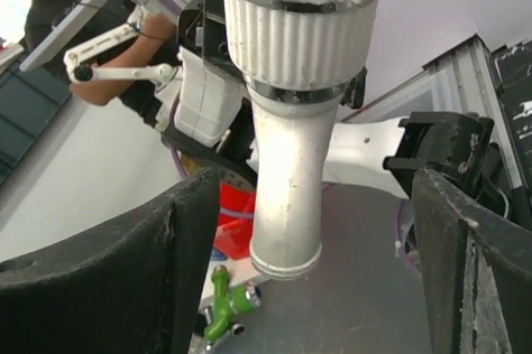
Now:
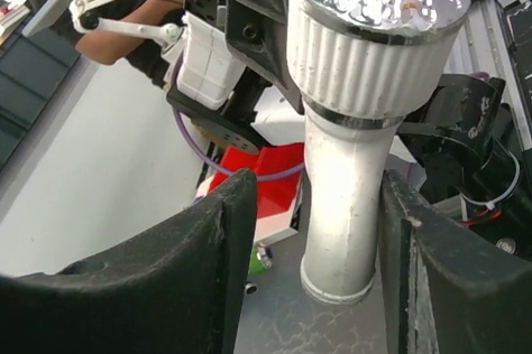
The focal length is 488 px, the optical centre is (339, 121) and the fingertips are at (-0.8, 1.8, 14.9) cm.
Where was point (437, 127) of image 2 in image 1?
[428, 162]
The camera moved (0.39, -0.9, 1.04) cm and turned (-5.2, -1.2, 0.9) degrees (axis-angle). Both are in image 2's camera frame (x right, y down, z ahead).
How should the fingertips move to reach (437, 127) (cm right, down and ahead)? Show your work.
Same point in image 1: (428, 162)
Lens distortion: small
Without the rotation = (428, 162) rotated by (5.2, 1.2, -0.9) degrees = (439, 116)
Parallax in y = 116 − 127 = -11 px
Pixels from centre = 116 − 121 = -5 px
Depth = (focal length × move down − pixels from centre × move ahead) / parallax = (488 × (-0.9) − (-5) × 1.04) / (-11) = (-439.2 − (-5.2)) / (-11) = -434 / (-11) = 39.5 cm
Right of the camera = (x − centre x) × depth / focal length = (437 − 339) × 39.5 / 488 = 7.9 cm
Down from the camera = (y − centre y) × depth / focal length = (127 − 121) × 39.5 / 488 = 0.5 cm
Offset = (right, down, depth) − fingertips = (7.9, 0.5, 39.5) − (-0.8, 1.8, 14.9) = (8.7, -1.3, 24.6) cm
Would the fingertips close on that exact spot? no
